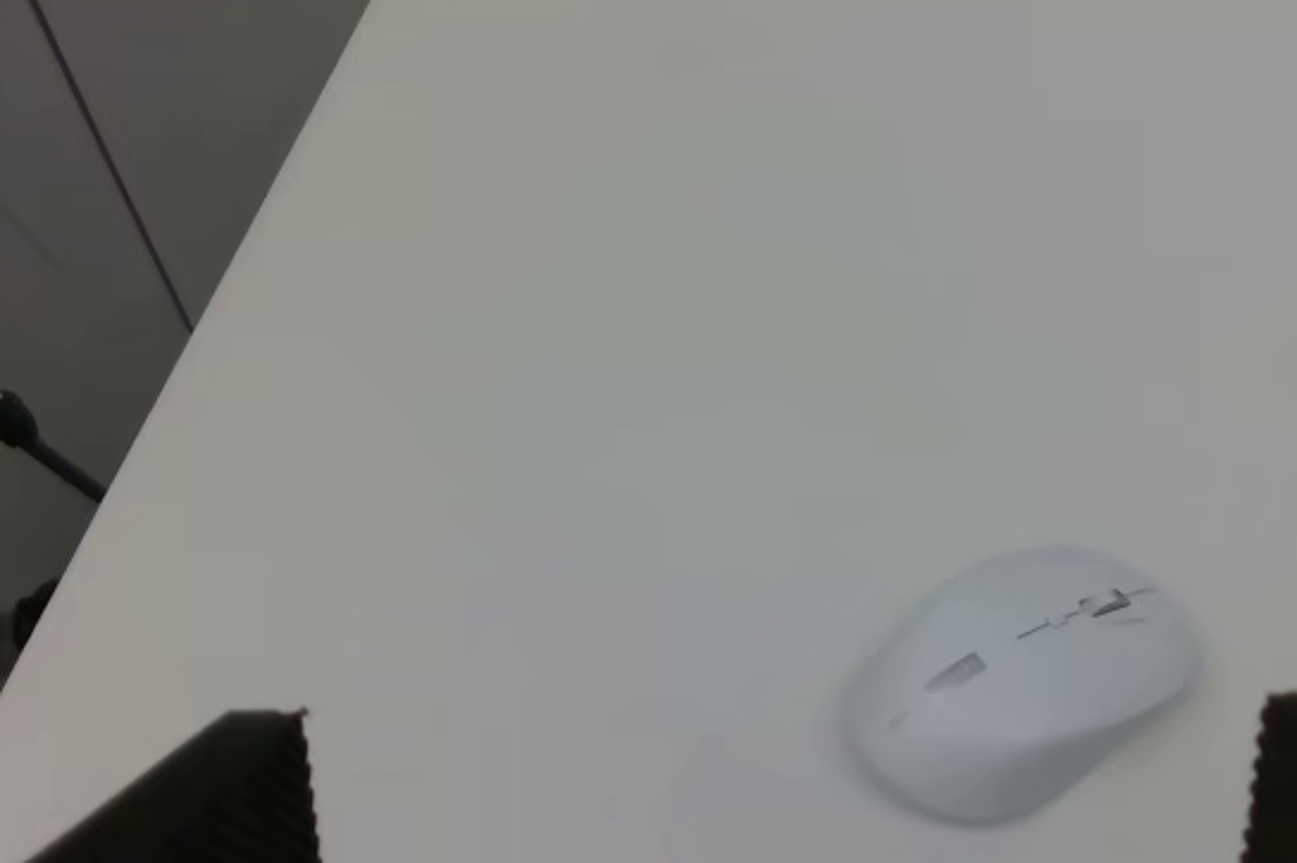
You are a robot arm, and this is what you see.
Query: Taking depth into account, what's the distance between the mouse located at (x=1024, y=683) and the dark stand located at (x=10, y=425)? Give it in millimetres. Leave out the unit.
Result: 684
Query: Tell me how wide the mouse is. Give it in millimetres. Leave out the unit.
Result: 65
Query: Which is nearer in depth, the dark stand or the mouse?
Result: mouse
